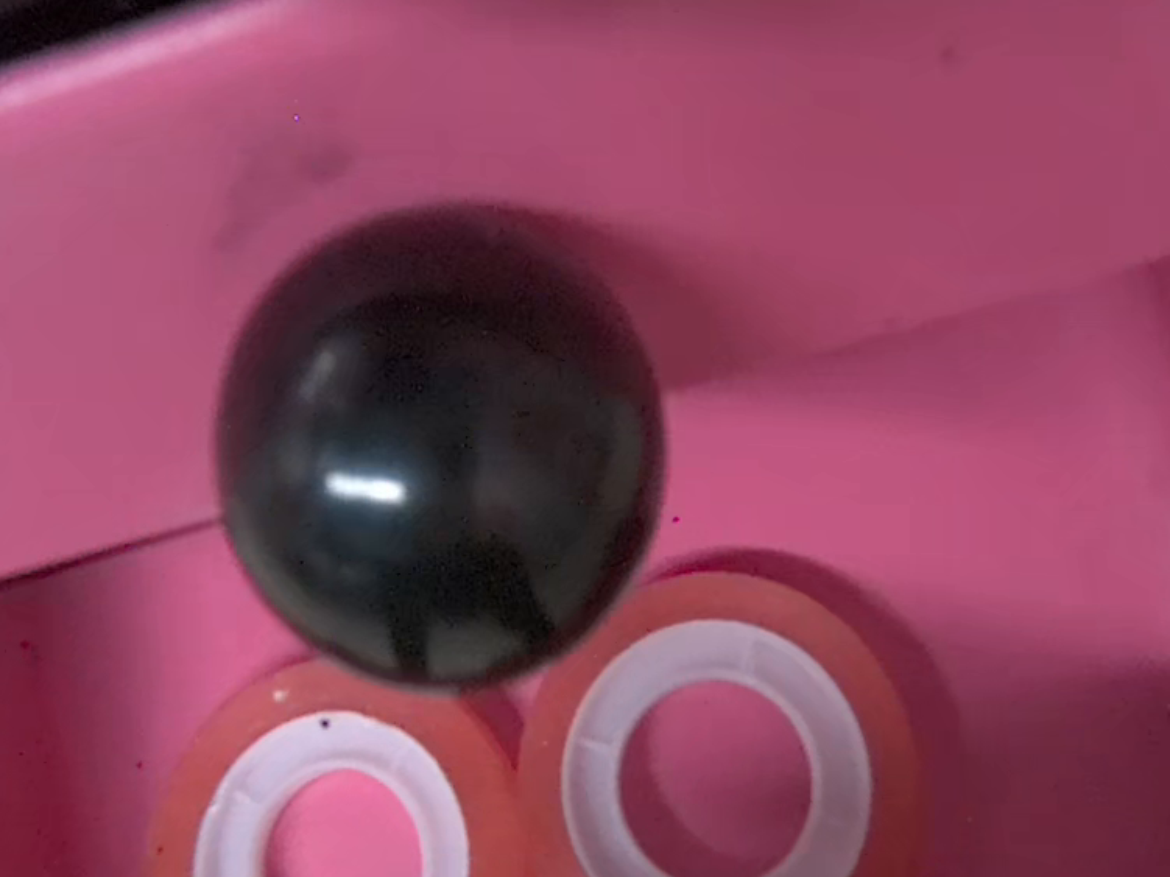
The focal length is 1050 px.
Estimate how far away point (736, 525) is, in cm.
13.0
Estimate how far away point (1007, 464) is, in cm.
12.7
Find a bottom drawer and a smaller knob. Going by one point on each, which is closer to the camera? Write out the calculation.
Bottom drawer: at (1085, 497), depth ~ 12.6 cm
Smaller knob: at (441, 413), depth ~ 6.1 cm
Depths: 6.1 < 12.6
Answer: smaller knob
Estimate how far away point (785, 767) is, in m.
0.124
